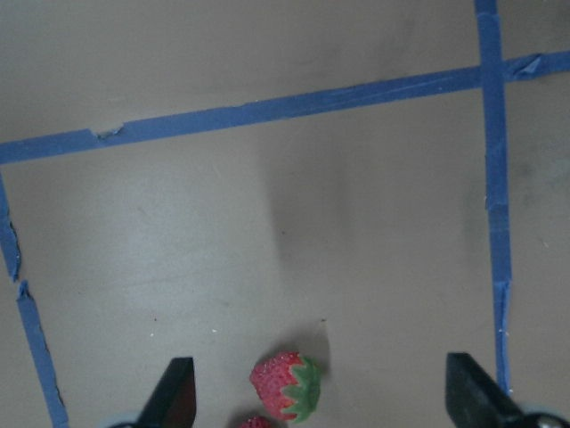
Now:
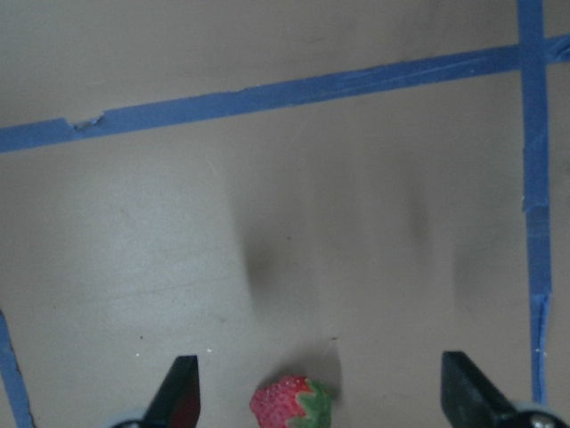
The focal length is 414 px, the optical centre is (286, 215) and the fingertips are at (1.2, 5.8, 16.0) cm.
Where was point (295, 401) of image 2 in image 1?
[289, 372]
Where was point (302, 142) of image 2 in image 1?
[294, 149]
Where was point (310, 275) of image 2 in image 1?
[302, 265]
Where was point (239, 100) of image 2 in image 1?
[240, 113]
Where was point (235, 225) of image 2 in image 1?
[237, 221]
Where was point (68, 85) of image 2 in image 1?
[92, 101]
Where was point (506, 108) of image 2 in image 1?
[470, 120]
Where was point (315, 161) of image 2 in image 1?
[306, 166]
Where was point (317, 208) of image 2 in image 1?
[307, 206]
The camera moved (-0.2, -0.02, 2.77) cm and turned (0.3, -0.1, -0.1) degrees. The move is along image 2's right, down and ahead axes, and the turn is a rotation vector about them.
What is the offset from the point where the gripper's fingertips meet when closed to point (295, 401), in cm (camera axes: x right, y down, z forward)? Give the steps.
Same point in image 1: (289, 372)
Lens distortion: small
Without the rotation = (289, 372) rotated by (-0.3, 0.1, 0.1) degrees = (289, 374)
Shift in y = 374 - 401 = -27 px
Pixels from centre = 374 - 215 = 159 px
Depth = (focal length * move down - pixels from centre * move ahead) / shift = (414 * (-0.02) - 159 * 2.77) / (-27) = (-8.28 - 440.43) / (-27) = -448.71 / (-27) = 16.6 cm
Right of the camera = (x - centre x) * depth / focal length = (295 - 286) * 16.6 / 414 = 0.4 cm
Down from the camera = (y - centre y) * depth / focal length = (401 - 215) * 16.6 / 414 = 7.5 cm
From the fingertips = (right, down, depth) - fingertips = (0.4, 7.5, 16.6) - (1.2, 5.8, 16.0) = (-0.8, 1.7, 0.6) cm
Would the fingertips close on that exact spot? maybe
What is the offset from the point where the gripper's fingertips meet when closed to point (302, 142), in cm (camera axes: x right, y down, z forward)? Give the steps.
Same point in image 1: (294, 149)
Lens distortion: small
Without the rotation = (294, 149) rotated by (-0.3, 0.1, 0.1) degrees = (295, 151)
Shift in y = 151 - 142 = 9 px, too small to triangulate
Depth by eye: about 17.3 cm
Right of the camera = (x - centre x) * depth / focal length = (302 - 286) * 17.3 / 414 = 0.7 cm
Down from the camera = (y - centre y) * depth / focal length = (142 - 215) * 17.3 / 414 = -3.1 cm
From the fingertips = (right, down, depth) - fingertips = (0.7, -3.1, 17.3) - (1.2, 5.8, 16.0) = (-0.5, -8.9, 1.3) cm
Would the fingertips close on that exact spot? no
